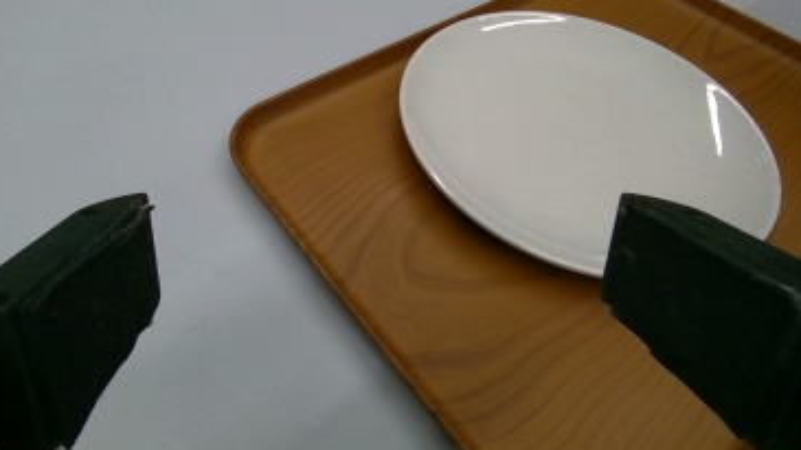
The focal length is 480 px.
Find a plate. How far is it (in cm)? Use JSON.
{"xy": [560, 117], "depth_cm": 28.4}
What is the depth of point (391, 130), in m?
0.28
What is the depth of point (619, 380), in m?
0.20
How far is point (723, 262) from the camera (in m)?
0.07
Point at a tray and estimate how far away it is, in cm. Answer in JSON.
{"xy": [549, 391], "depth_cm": 19.7}
